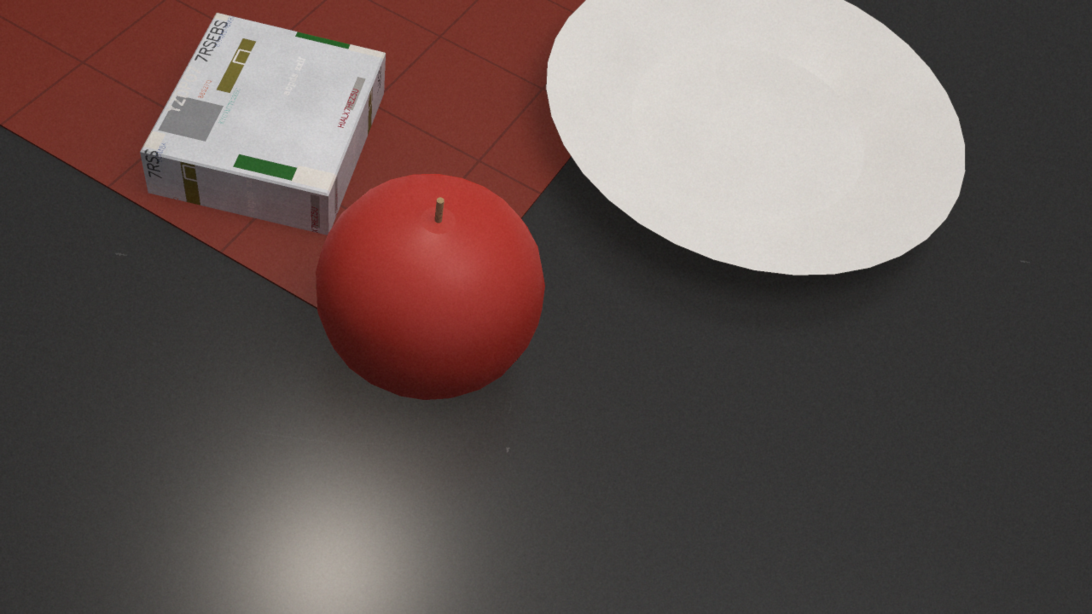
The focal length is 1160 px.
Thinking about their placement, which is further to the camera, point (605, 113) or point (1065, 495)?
point (605, 113)

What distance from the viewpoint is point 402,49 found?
0.540m

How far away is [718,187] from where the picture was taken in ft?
1.681

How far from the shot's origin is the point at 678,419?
44.5cm

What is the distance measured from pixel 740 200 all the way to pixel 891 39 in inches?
5.19

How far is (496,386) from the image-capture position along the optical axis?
0.442 m

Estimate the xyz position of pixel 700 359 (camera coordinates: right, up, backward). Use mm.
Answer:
(62, -21, -463)

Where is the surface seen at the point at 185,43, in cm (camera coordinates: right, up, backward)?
(-16.2, 11.9, -52.2)

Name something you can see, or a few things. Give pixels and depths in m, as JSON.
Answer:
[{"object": "plate", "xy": [758, 129], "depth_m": 0.538}]

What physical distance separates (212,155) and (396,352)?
13.0 centimetres

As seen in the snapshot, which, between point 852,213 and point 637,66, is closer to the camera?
point 852,213

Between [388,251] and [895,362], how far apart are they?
22.2 cm

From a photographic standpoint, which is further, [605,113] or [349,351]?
[605,113]

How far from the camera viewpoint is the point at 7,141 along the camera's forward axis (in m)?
0.476

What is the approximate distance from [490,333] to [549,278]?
0.093m

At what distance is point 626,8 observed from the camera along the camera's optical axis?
557mm

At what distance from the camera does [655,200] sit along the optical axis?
0.491 meters

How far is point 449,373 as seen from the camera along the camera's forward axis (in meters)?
0.390
